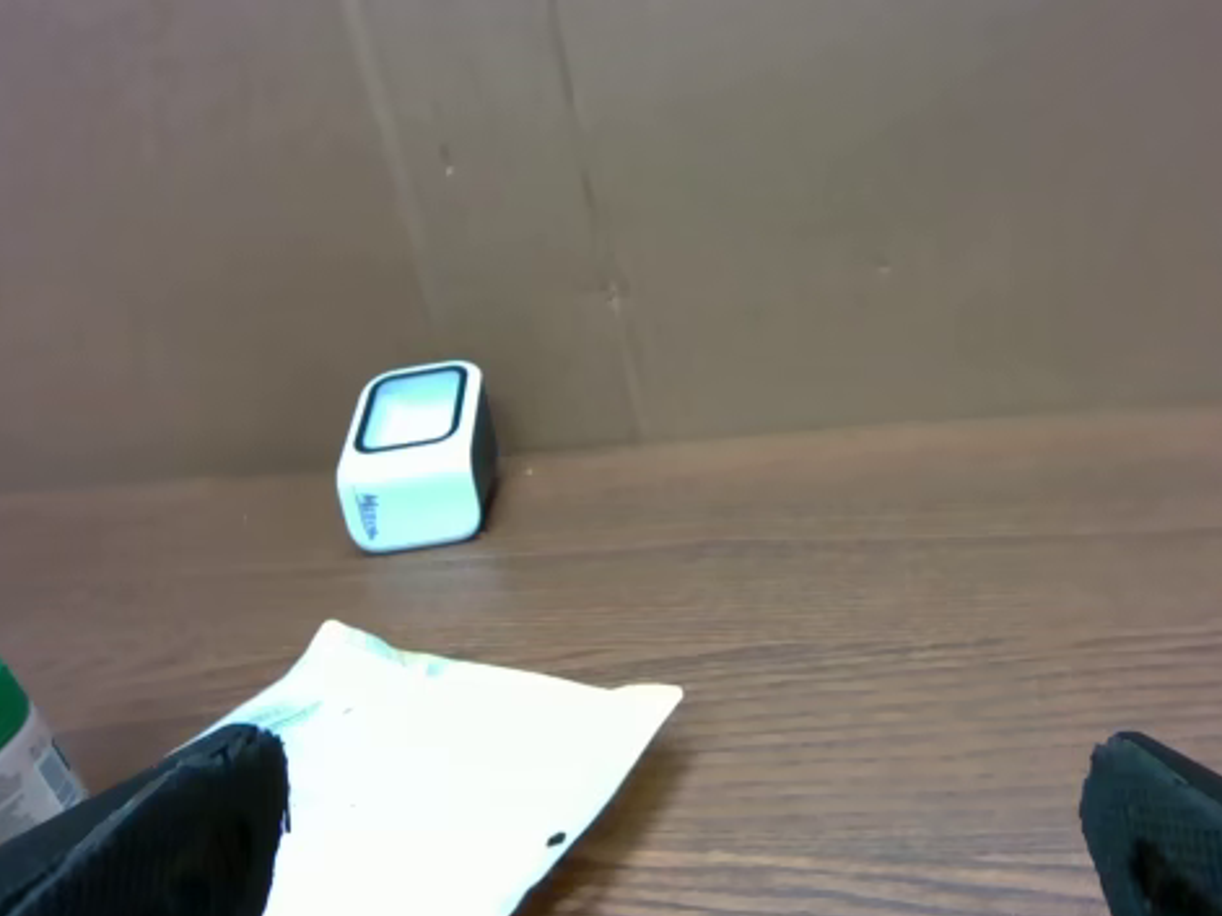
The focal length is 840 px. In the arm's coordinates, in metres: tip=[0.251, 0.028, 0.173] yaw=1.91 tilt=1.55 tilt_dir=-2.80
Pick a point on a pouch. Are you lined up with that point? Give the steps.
Pouch: pixel (429, 753)
Where the gripper would land if it went straight down: below the image
Offset right in the image ≈ -0.137 m
Offset up in the image ≈ 0.187 m
Image right, in the arm's axes = (cos(yaw), sin(yaw)) = (cos(1.91), sin(1.91)) = (-0.333, 0.943)
Image up, in the arm's axes = (-sin(yaw), cos(yaw)) = (-0.943, -0.333)
Move = offset right × image right + offset up × image up = -0.137 × (-0.333, 0.943) + 0.187 × (-0.943, -0.333) = (-0.131, -0.191) m
New position = tip + move = (0.251, 0.028) + (-0.131, -0.191) = (0.120, -0.163) m
Length of the move = √((-0.131)² + (-0.191)²) = 0.232 m
Lined up (within 0.02 m)? 0.232 ≥ 0.02, so no
